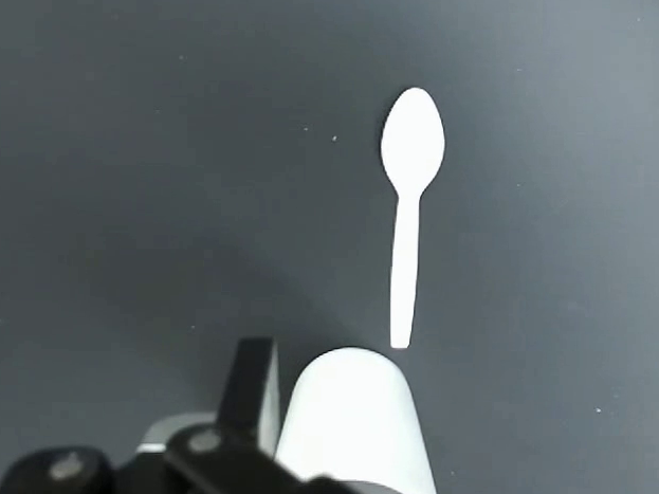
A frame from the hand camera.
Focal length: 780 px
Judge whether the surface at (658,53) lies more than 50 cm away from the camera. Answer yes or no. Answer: No
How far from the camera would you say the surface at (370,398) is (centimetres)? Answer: Roughly 38.5 cm from the viewpoint.
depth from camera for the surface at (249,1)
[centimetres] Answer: About 38.2 cm.
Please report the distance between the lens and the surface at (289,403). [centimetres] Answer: Somewhere near 45.4 cm.
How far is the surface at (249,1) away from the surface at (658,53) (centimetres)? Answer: I get 20.2 cm.
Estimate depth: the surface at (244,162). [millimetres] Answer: Roughly 408 mm.
